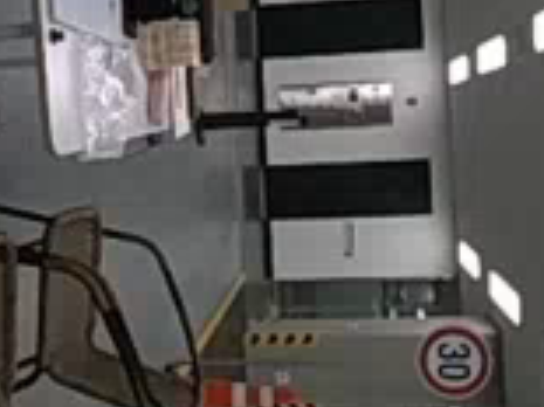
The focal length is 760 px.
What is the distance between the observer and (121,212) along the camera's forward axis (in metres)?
4.052

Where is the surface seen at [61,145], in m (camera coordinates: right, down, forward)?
(-0.334, -0.092, 1.187)

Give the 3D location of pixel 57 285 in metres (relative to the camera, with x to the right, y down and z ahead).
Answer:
(-0.534, 0.203, 1.901)

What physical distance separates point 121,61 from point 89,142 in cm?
26.8

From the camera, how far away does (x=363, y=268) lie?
7.974 meters

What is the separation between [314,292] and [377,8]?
2.953m

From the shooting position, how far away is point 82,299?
2.077 m

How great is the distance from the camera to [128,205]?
4216mm

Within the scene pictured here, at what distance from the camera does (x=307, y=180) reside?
7766mm

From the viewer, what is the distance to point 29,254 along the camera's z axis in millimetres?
1696

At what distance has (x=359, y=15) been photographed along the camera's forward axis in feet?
24.451

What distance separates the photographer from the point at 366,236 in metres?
7.908

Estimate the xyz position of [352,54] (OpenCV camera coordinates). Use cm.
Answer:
(79.3, -148.9, 752.4)

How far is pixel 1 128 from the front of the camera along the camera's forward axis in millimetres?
2573

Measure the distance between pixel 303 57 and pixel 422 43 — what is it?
1.188 m

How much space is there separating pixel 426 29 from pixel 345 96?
1.030 m
